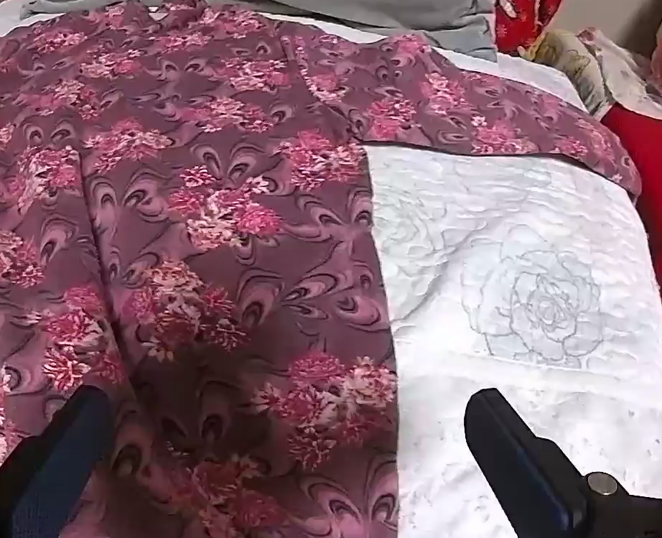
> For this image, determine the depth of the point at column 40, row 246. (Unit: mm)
195
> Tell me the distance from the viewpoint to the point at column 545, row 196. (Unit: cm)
31.5
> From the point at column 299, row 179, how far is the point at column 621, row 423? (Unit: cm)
26.1
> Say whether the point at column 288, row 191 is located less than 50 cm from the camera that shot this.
Yep
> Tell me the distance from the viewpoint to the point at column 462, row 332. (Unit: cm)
23.5
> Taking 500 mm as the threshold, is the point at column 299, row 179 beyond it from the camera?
Nope
